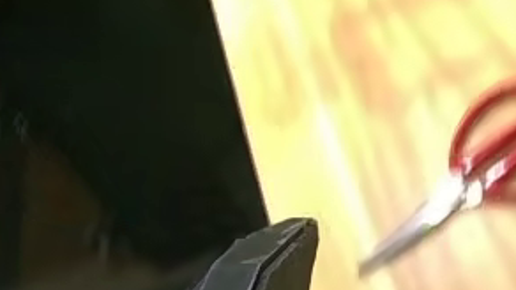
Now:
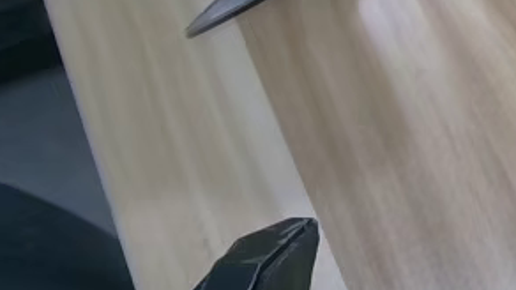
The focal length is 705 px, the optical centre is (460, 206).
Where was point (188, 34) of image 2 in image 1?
[358, 276]
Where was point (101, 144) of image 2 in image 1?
out of view
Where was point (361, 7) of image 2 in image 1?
[459, 251]
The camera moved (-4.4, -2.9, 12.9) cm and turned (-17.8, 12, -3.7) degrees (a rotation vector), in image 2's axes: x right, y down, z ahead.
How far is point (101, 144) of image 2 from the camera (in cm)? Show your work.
Same point in image 1: out of view, so can't triangulate
Depth ≈ 21.0 cm
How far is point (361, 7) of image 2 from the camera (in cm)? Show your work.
Same point in image 1: (459, 251)
Lens distortion: small
With the camera's turn undone = (459, 251) rotated by (17.8, -12, 3.7) degrees = (310, 21)
Disparity in x = 310 - 361 = -51 px
Pixels from centre = 310 - 460 = -150 px
Depth = (focal length * move right - pixels from centre * move ahead) / disparity = (705 * (-4.4) - (-150) * 12.9) / (-51) = (-3102 - (-1935)) / (-51) = -1167 / (-51) = 22.9 cm
